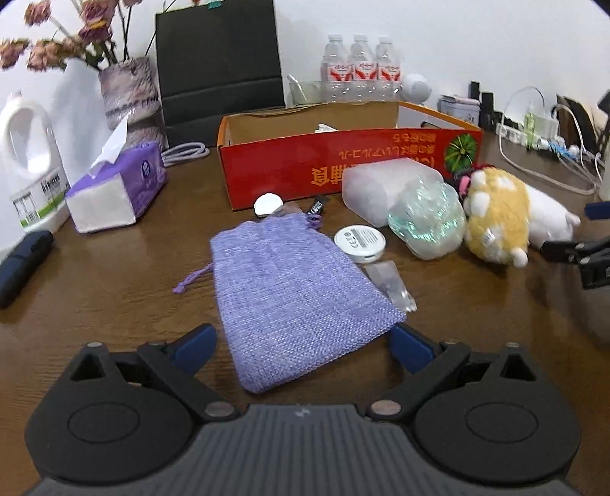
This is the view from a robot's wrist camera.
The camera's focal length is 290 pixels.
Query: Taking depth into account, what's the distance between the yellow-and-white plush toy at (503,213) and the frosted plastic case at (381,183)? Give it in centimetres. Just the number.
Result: 10.6
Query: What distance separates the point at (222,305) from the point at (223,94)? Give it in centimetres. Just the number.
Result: 48.8
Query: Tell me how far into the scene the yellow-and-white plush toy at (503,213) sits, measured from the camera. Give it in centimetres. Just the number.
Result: 16.9
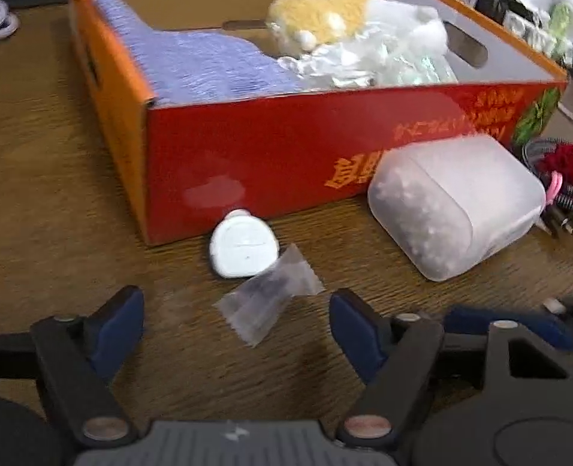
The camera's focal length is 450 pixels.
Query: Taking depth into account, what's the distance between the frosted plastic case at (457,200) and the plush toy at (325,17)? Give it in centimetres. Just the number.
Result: 17.5
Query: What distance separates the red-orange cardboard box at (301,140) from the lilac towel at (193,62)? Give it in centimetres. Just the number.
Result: 9.3
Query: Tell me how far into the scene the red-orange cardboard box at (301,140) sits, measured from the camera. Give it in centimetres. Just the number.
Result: 17.8
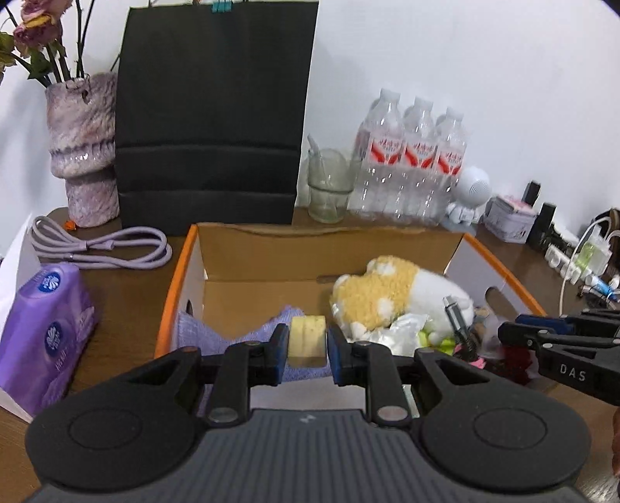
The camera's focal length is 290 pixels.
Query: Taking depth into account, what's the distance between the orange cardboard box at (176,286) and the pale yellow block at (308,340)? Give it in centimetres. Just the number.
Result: 11.6
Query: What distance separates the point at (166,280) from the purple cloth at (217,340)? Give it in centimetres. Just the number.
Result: 14.8
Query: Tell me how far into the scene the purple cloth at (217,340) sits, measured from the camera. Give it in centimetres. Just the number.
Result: 19.8
